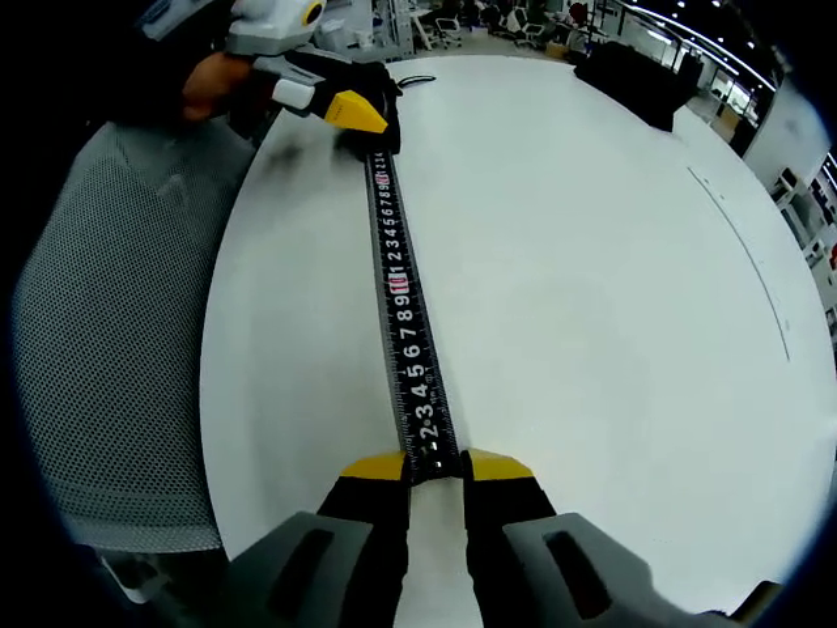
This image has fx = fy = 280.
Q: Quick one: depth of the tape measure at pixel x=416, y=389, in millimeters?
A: 126 mm
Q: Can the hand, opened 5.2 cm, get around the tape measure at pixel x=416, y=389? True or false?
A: True
